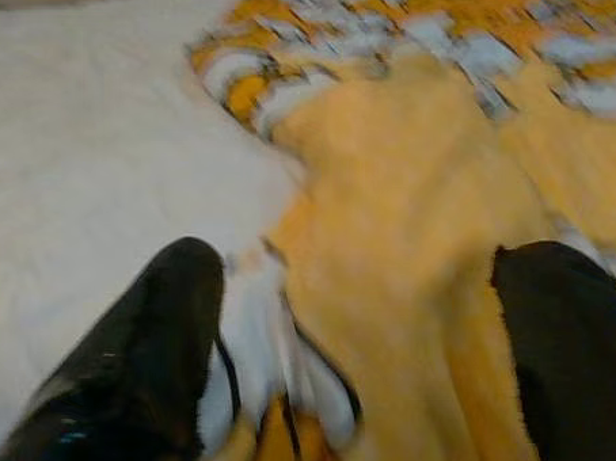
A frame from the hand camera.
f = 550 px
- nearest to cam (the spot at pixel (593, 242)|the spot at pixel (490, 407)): the spot at pixel (490, 407)
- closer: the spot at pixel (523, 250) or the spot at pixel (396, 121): the spot at pixel (523, 250)
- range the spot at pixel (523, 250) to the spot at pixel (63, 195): 48 centimetres
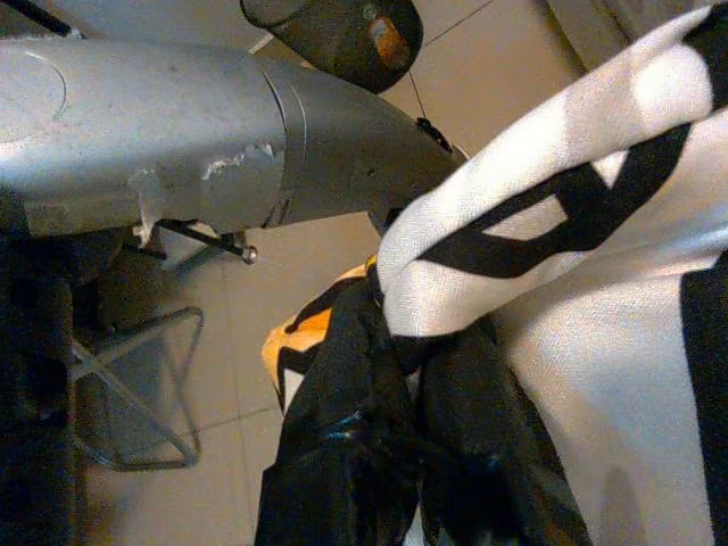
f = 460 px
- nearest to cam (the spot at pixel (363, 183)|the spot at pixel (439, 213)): the spot at pixel (439, 213)
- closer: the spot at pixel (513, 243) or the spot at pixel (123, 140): the spot at pixel (513, 243)
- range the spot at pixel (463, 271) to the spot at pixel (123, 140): 16 centimetres
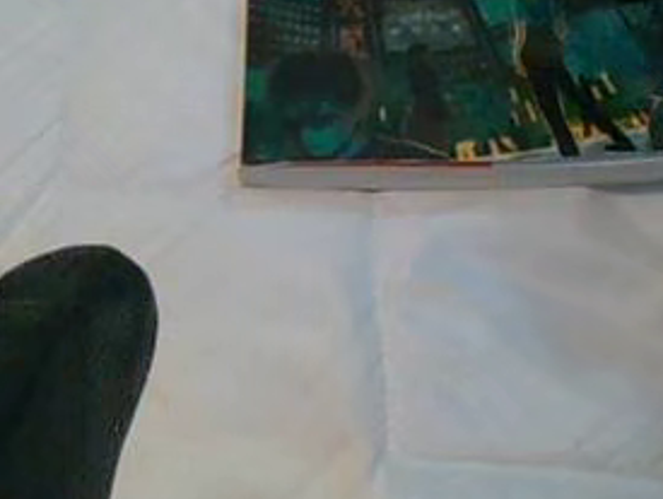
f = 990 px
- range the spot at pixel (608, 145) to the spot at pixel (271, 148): 10 centimetres
